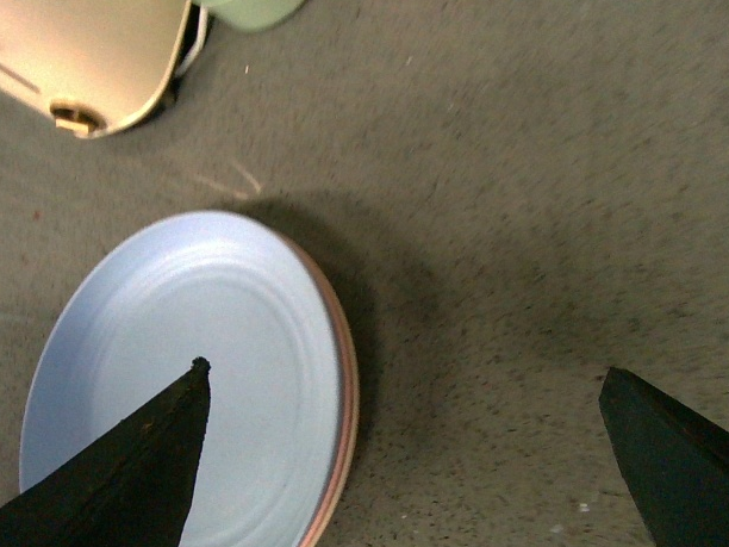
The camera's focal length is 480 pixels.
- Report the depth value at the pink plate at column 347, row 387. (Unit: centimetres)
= 22.7
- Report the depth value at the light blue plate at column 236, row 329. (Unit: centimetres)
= 28.2
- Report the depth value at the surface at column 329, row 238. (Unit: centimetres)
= 29.6
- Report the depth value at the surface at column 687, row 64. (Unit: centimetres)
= 23.8
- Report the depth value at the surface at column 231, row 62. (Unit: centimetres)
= 38.7
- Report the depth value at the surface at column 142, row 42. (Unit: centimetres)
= 36.6
